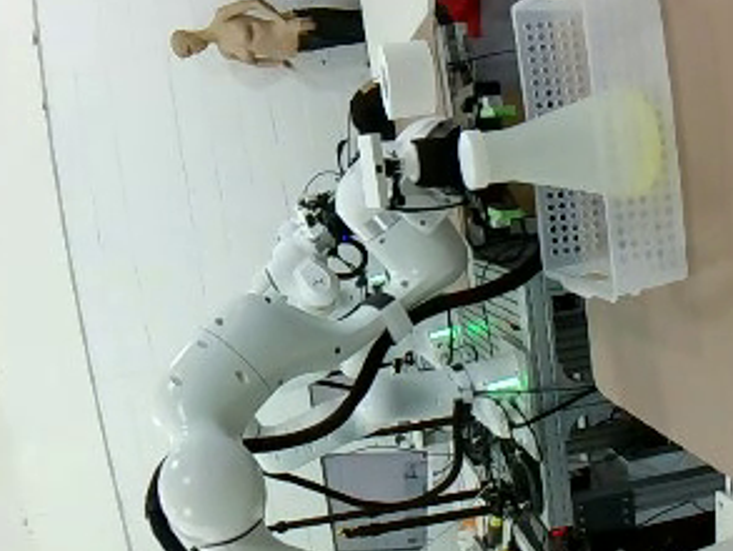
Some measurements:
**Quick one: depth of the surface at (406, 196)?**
approx. 94.1 cm

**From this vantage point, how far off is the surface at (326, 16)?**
approx. 416.9 cm

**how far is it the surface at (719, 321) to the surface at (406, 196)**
approx. 35.9 cm

